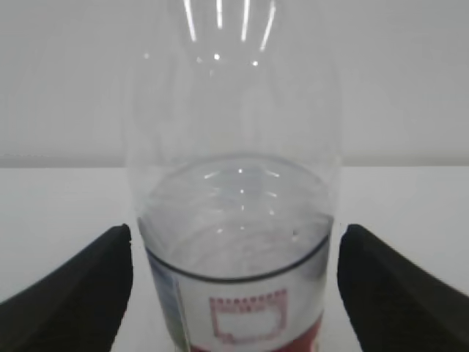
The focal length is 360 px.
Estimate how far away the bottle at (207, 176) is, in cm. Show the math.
Physical span ≈ 19.4 cm
Endpoints: (129, 176), (337, 176)
Span in pixels = 337 − 129 = 208 px
Distance from the camera = focal length × physical span ÷ span in pixels = 360 × 19.4 ÷ 208 = 33.6 cm
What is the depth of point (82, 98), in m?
0.343
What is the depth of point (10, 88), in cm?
34.0
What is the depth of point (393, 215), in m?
0.275
